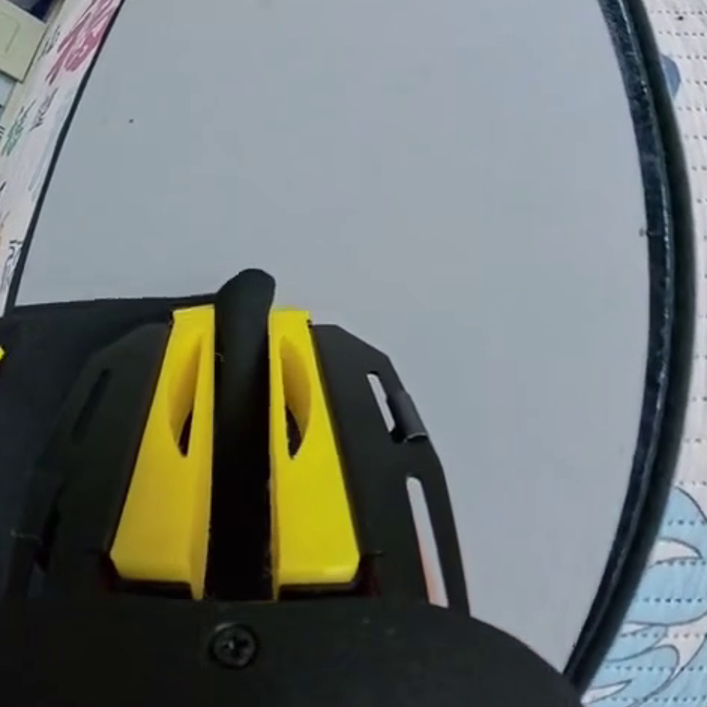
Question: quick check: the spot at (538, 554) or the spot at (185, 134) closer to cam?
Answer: Of the spot at (185, 134) and the spot at (538, 554), the one nearer the lens is the spot at (538, 554).

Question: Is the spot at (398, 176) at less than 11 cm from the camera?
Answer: No

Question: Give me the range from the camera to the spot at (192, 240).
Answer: From the viewpoint of this photo, the spot at (192, 240) is 28.8 cm away.

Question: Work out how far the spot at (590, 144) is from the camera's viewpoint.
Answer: The estimated depth of the spot at (590, 144) from the camera is 18.6 cm.

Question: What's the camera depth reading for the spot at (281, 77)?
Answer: As far as I can tell, the spot at (281, 77) is 28.0 cm from the camera.

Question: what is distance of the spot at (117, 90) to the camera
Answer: The picture puts the spot at (117, 90) at a depth of 40.4 cm.

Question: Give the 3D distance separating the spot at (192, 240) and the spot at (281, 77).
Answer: The estimated distance from the spot at (281, 77) to the spot at (192, 240) is 14.6 cm.

